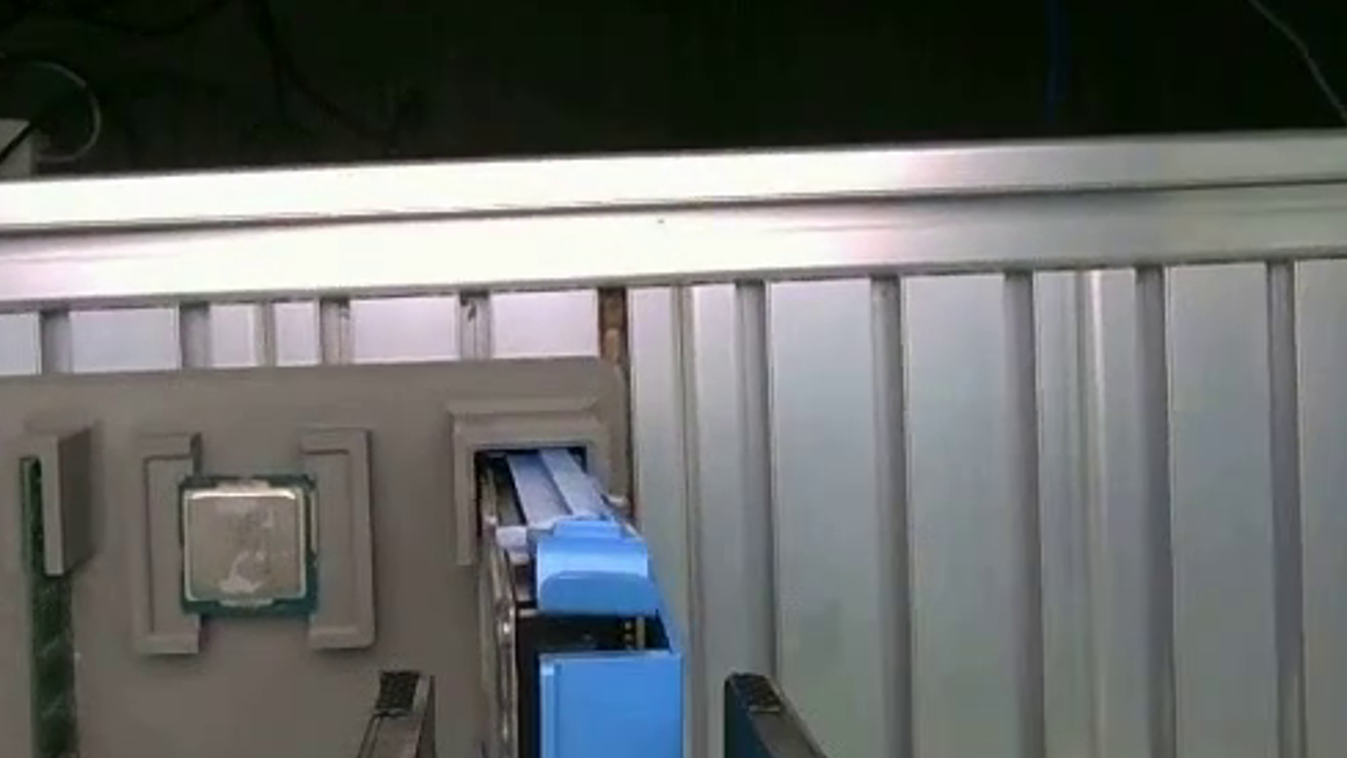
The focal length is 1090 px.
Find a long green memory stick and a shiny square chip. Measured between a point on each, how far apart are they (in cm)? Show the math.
Long green memory stick: pixel (56, 640), depth: about 28.8 cm
Shiny square chip: pixel (246, 538), depth: about 29.0 cm
Offset across the image: about 5.7 cm
Depth offset = 29.0 - 28.8 = 0.2 cm
Total distance = sqrt(offset across the image^2 + depth offset^2) = sqrt(5.7^2 + 0.2^2) = 5.7 cm
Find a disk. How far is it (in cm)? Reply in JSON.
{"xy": [588, 566], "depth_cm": 16.0}
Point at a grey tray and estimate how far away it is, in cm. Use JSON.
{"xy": [392, 414], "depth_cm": 30.3}
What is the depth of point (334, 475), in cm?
29.4
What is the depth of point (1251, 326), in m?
0.318
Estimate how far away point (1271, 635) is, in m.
0.320
